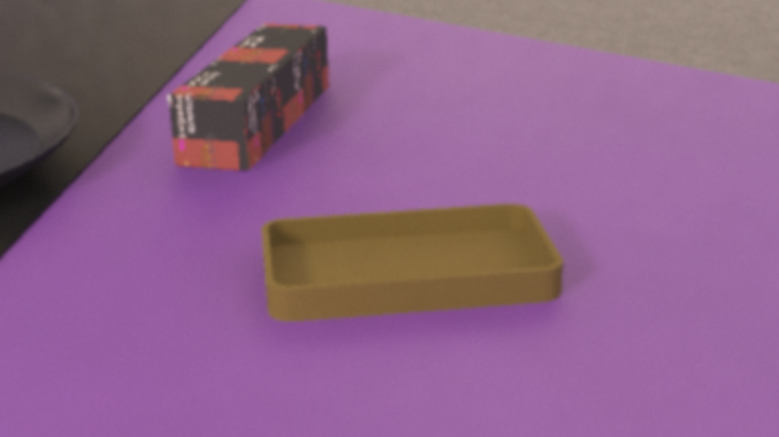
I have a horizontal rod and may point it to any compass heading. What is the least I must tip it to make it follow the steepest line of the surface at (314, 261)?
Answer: 0°
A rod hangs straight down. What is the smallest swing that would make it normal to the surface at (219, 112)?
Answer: 90°
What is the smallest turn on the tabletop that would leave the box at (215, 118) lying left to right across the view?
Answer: 76°
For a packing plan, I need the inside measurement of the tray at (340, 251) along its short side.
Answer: 5 cm
